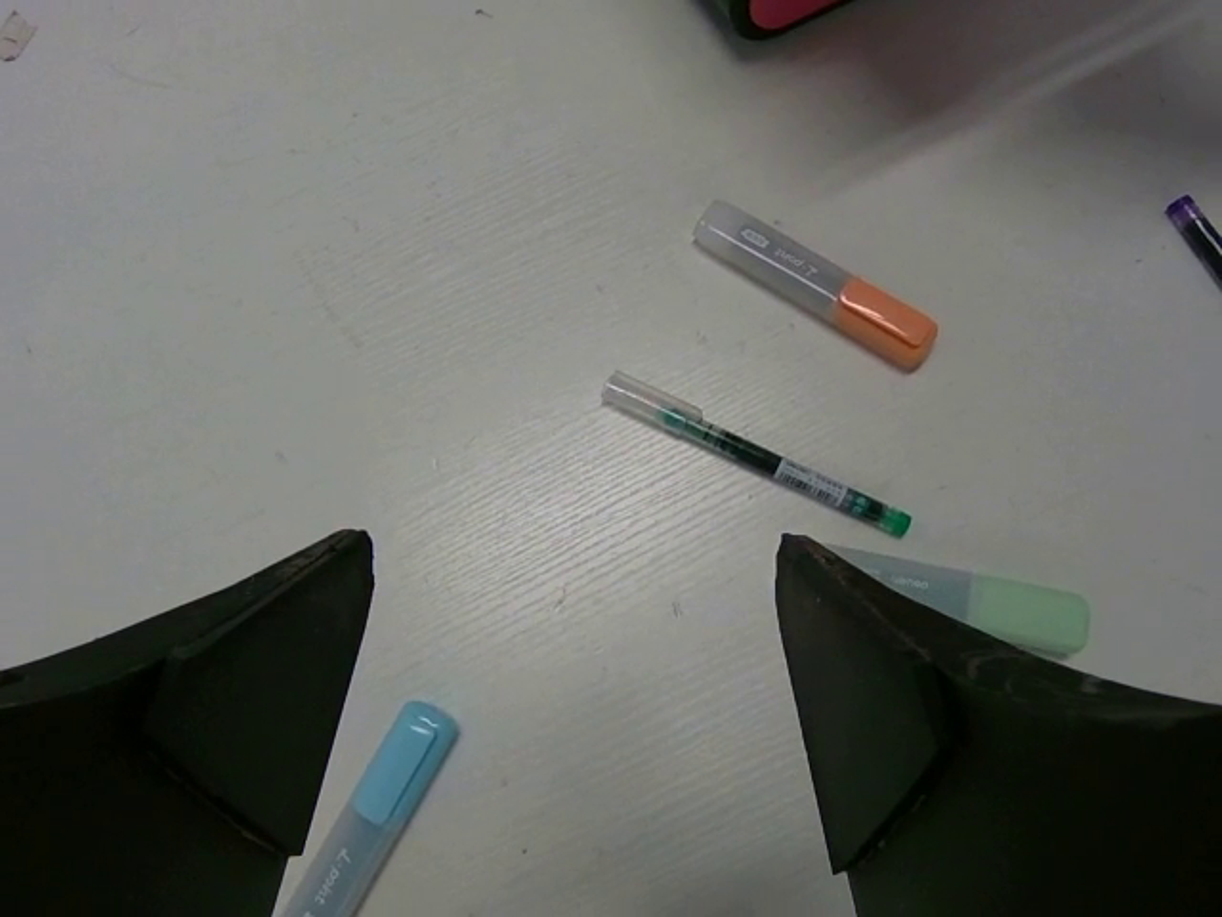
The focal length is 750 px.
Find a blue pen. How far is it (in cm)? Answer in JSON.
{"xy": [392, 788], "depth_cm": 28.8}
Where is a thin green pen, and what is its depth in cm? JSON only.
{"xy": [625, 392], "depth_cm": 33.7}
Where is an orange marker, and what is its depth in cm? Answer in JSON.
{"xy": [821, 287], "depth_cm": 33.2}
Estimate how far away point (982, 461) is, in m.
0.32
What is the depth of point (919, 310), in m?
0.34
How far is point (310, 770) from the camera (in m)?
0.12
